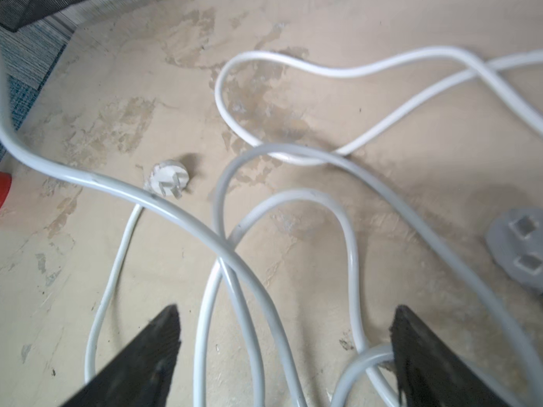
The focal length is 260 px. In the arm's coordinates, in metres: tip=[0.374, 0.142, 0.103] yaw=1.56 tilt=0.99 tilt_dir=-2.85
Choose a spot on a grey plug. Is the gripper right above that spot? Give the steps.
Grey plug: pixel (537, 251)
Where the gripper would land: (346, 321)
Offset right in the picture ≈ 0.100 m
Offset up in the picture ≈ 0.028 m
Picture right, in the arm's axes = (cos(yaw), sin(yaw)) = (cos(1.56), sin(1.56)) = (0.011, 1.000)
Picture up, in the arm's axes = (-sin(yaw), cos(yaw)) = (-1.000, 0.011)
Move = offset right * picture right + offset up * picture up = 0.100 * (0.011, 1.000) + 0.028 * (-1.000, 0.011) = (-0.027, 0.100) m
New position = tip + move = (0.374, 0.142) + (-0.027, 0.100) = (0.347, 0.242) m
Length of the move = sqrt((-0.027)^2 + 0.100^2) = 0.104 m
Lined up (within 0.02 m)? 0.104 >= 0.02, so no
